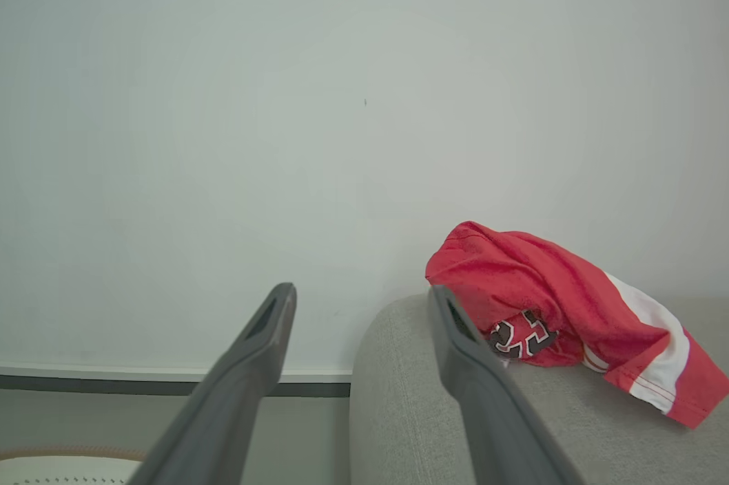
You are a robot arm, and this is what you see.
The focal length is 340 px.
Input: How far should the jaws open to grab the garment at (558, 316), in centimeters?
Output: 10.4 centimeters.
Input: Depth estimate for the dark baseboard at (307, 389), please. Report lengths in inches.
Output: 28.9 inches.
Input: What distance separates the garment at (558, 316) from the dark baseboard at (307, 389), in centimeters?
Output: 56.9 centimeters.
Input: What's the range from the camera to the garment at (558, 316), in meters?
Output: 0.304 meters.
